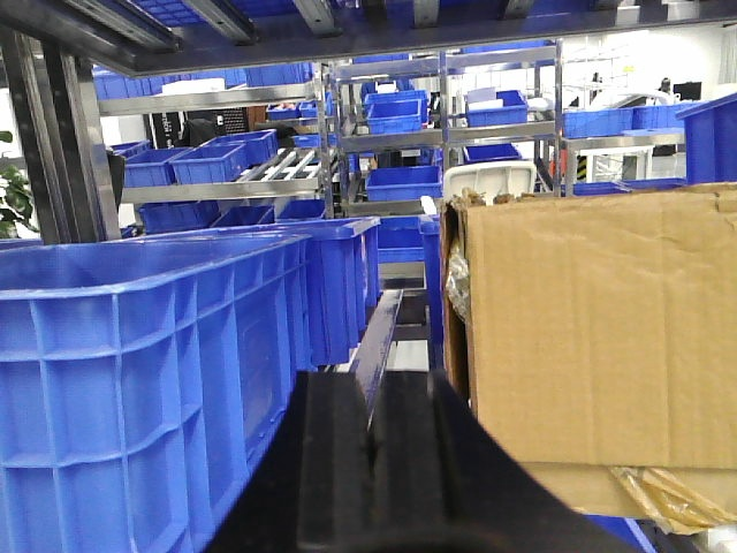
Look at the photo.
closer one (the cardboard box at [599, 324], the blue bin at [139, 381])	The blue bin.
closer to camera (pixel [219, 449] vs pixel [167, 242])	Pixel [219, 449].
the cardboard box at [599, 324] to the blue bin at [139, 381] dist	9.8 inches.
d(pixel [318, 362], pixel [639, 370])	16.1 inches.
